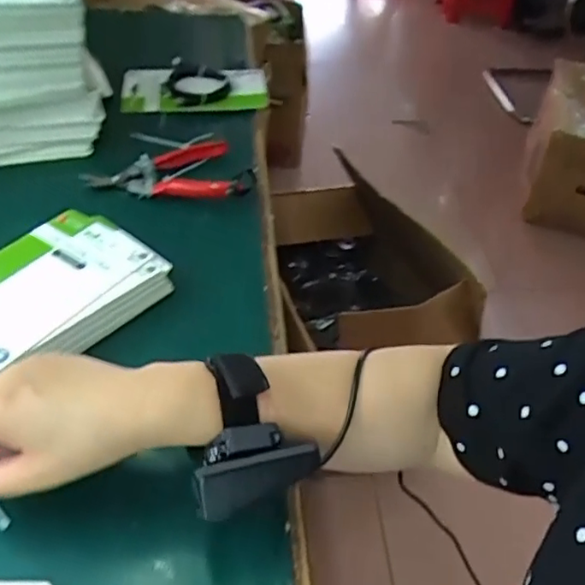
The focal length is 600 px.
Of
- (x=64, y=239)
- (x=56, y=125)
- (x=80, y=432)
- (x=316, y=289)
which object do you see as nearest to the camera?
(x=80, y=432)

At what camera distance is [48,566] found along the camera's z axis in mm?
347

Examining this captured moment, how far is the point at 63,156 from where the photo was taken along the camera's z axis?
0.63 meters

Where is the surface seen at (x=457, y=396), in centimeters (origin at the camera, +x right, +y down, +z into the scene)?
(9.9, 6.2, 35.8)

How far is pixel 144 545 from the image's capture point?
359 millimetres

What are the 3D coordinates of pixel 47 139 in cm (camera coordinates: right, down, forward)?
(-25.1, -15.6, 61.3)

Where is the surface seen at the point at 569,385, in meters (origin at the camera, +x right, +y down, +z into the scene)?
(0.138, 0.046, 0.298)

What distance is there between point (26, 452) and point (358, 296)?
1.19m

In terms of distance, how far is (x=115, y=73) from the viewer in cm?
75.2

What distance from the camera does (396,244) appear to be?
1241 millimetres

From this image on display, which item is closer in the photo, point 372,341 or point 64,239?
point 64,239

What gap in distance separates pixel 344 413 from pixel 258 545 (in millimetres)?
97

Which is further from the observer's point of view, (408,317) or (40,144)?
(408,317)

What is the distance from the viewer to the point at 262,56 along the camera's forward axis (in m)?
1.62

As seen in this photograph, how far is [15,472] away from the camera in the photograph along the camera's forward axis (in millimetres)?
322

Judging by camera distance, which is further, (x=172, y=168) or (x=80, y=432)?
(x=172, y=168)

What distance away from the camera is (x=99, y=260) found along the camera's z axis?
1.576 ft

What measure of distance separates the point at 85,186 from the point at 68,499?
1.091ft

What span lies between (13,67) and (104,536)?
42.2 cm

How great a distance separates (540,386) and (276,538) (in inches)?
7.22

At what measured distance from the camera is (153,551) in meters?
0.36

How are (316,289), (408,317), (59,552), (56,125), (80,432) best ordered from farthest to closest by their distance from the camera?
(316,289) > (408,317) > (56,125) > (59,552) > (80,432)

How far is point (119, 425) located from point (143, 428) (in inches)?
0.50
